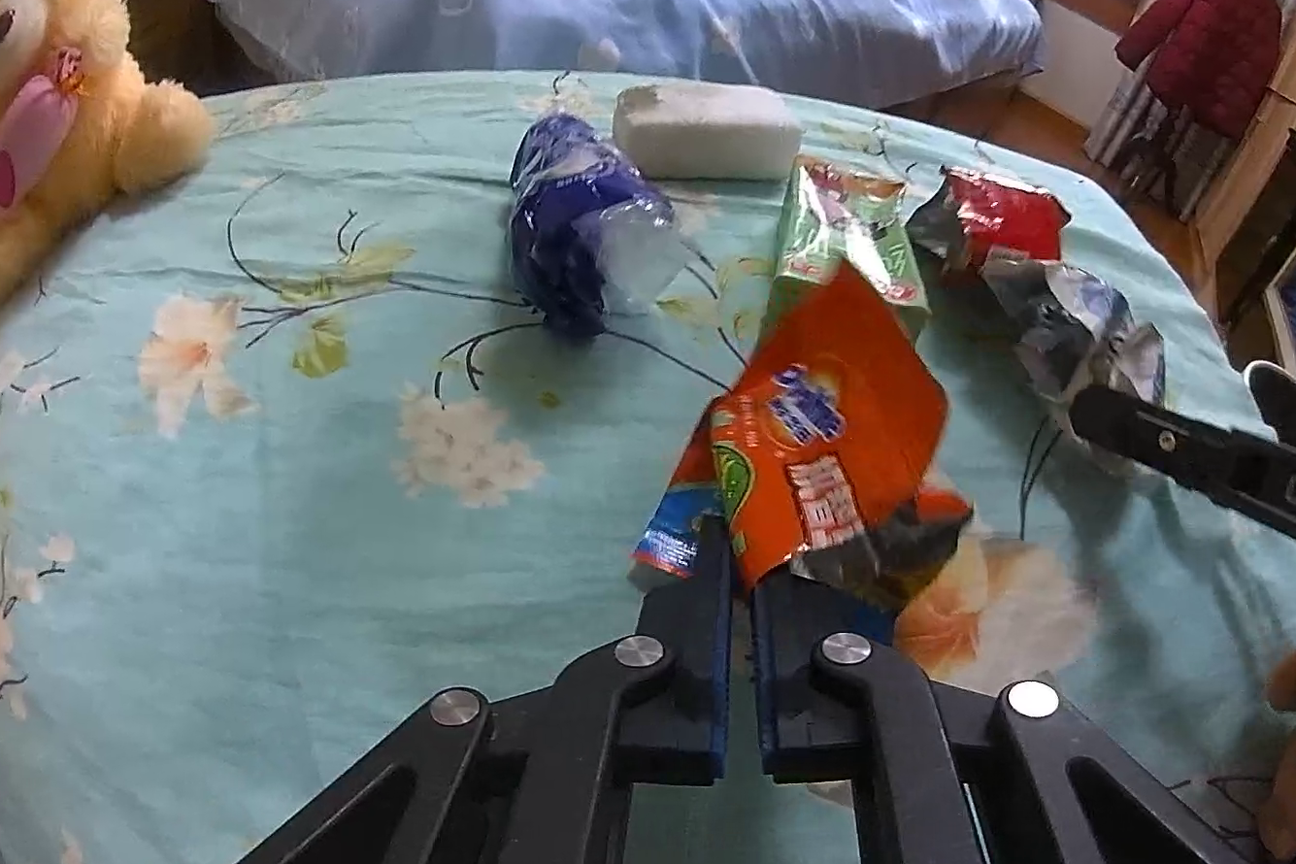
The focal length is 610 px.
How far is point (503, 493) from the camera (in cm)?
14.7
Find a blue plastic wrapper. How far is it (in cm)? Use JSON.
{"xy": [596, 243], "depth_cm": 15.7}
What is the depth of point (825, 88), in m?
0.67
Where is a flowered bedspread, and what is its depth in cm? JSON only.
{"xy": [283, 476], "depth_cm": 13.2}
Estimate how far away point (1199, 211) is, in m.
1.76
